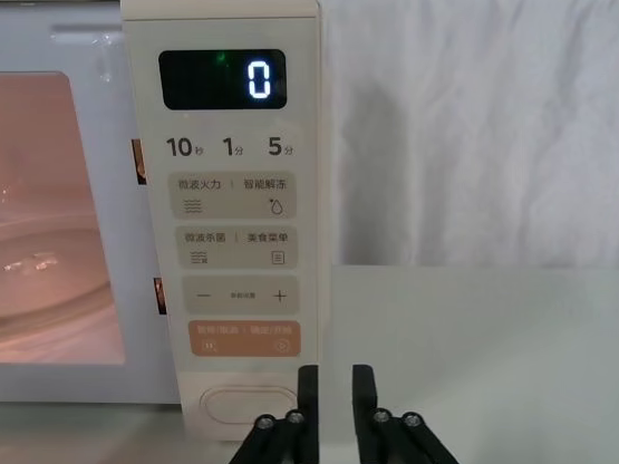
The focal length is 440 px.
Q1. What's the depth of the surface at column 197, row 415 in this frame? (in mm) Format: JSON
A1. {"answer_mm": 254}

Q2. I'd like the distance from the camera to the surface at column 21, row 175. (in mm) Format: JSON
A2. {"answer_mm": 506}

Q3. The surface at column 145, row 157 and the surface at column 129, row 396: which one is nearer to the camera? Format: JSON
A3. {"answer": "surface at column 145, row 157"}

